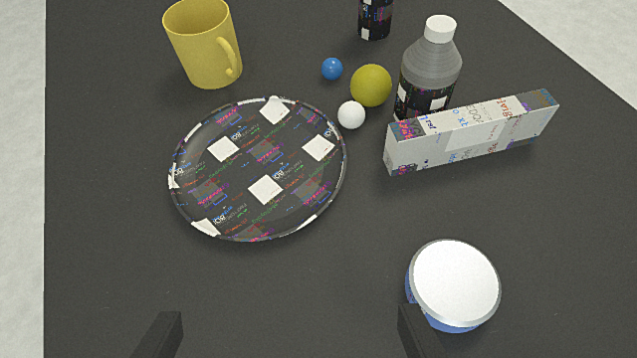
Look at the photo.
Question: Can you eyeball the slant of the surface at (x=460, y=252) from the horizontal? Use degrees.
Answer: About 0°.

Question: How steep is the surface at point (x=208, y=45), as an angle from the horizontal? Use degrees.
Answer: About 89°.

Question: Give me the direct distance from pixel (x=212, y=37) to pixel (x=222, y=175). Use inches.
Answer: About 7 inches.

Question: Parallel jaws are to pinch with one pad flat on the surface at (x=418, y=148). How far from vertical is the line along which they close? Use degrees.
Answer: About 90°.

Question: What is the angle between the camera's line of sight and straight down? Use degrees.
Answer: About 33°.

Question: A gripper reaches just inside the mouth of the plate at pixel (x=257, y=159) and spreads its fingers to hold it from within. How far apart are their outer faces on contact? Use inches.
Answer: About 8 inches.

